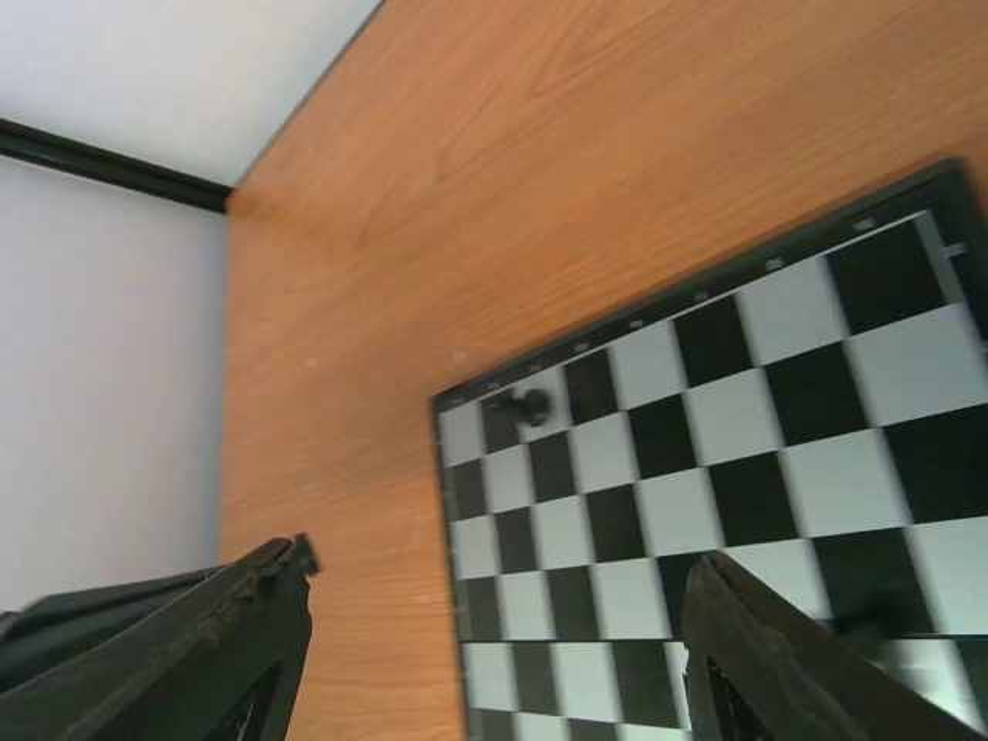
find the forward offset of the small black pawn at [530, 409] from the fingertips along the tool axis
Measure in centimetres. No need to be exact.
18 centimetres
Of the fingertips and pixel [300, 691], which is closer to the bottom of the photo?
pixel [300, 691]
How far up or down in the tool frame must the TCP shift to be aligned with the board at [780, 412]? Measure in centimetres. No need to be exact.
4 centimetres down
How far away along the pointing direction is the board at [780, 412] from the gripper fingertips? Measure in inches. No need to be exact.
5 inches
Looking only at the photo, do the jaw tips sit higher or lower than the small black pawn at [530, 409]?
lower
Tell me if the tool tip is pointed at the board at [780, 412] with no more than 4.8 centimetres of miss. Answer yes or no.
no
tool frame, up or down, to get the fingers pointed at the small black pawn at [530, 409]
down
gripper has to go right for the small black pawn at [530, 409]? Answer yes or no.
yes
